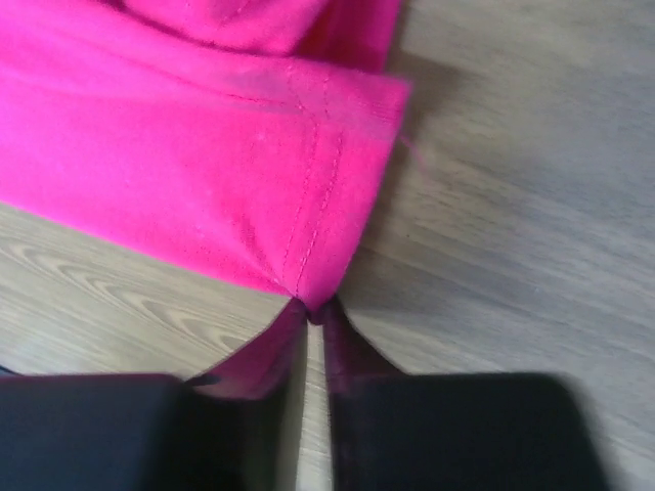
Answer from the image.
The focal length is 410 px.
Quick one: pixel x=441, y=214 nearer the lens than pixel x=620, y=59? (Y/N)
N
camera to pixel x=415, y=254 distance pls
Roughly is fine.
13 cm
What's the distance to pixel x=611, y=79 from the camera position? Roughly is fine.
8 cm
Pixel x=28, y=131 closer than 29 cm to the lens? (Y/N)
Y
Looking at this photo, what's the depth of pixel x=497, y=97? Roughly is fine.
9 cm
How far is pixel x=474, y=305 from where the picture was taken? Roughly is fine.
13 cm
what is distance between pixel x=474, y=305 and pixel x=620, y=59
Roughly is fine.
8 cm
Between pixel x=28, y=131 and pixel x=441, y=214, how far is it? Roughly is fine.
14 cm
